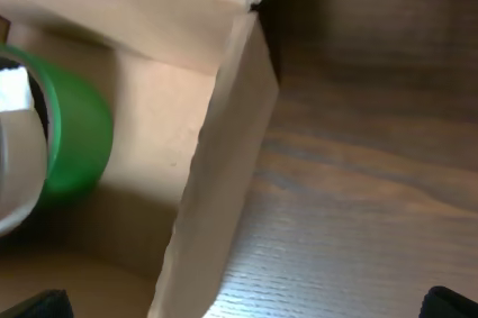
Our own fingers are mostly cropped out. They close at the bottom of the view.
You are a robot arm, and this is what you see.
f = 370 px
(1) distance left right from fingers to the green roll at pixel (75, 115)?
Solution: left by 8.7 centimetres
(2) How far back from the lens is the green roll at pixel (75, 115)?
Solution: ~18.7 centimetres
